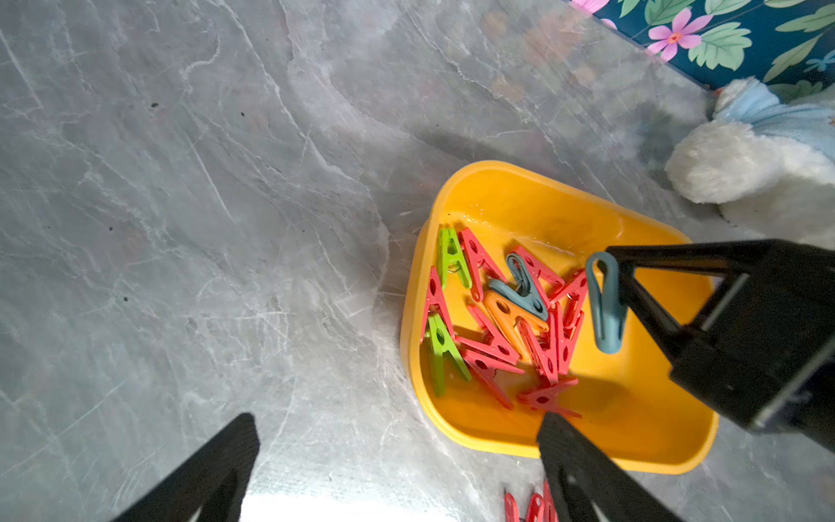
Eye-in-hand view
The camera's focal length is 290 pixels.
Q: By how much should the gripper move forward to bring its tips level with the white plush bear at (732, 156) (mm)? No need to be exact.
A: 212 millimeters
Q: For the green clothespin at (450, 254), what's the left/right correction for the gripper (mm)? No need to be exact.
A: right: 37 millimeters
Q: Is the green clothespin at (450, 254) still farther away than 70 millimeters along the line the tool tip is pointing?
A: yes
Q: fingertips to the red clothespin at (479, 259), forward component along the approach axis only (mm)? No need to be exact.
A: 151 millimeters
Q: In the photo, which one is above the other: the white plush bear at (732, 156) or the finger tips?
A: the white plush bear at (732, 156)
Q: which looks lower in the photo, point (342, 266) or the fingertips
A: the fingertips
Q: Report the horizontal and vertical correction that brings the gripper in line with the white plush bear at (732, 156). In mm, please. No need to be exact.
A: right: 296 millimeters; up: 49 millimeters
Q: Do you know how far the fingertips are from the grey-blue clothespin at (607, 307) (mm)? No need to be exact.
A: 129 millimeters
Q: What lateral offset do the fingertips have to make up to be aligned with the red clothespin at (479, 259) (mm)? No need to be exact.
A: right: 61 millimeters
